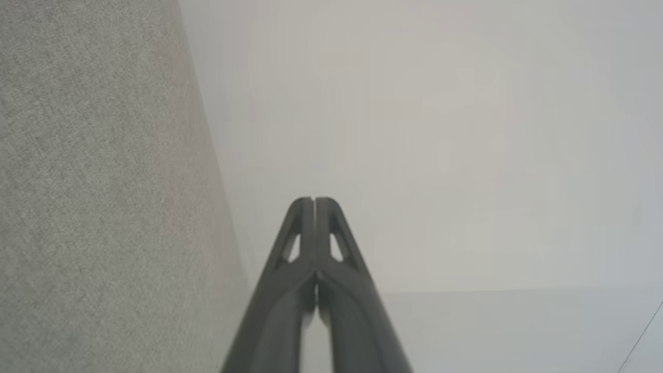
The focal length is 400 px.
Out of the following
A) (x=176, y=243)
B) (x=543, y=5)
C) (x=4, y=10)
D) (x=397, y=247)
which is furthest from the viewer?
(x=397, y=247)

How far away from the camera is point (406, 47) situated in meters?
0.530

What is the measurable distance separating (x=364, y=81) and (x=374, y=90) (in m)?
0.020

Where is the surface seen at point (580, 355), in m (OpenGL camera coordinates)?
(0.598, -0.405, -0.997)

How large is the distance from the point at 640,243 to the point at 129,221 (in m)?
0.779

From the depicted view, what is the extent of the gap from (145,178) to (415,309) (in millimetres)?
765

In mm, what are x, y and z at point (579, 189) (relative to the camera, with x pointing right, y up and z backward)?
(384, -4, -624)

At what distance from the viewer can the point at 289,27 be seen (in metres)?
0.532

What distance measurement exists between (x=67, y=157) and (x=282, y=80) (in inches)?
16.24

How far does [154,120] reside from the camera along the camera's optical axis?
0.297 metres

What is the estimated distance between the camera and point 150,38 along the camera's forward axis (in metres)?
0.287

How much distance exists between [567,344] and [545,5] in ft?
2.739

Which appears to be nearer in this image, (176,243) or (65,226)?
(65,226)

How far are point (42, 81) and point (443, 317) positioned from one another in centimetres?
91.3

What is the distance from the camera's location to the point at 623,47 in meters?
0.472

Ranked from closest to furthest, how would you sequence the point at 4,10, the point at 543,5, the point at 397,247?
the point at 4,10, the point at 543,5, the point at 397,247

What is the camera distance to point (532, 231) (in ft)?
2.278

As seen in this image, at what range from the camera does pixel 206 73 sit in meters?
0.578

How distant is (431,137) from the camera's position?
24.04 inches

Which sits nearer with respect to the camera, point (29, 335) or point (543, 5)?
point (29, 335)

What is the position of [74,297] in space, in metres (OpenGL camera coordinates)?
(-0.136, -0.059, -0.209)

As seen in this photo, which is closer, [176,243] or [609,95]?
[176,243]

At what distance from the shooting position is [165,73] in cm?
31.5
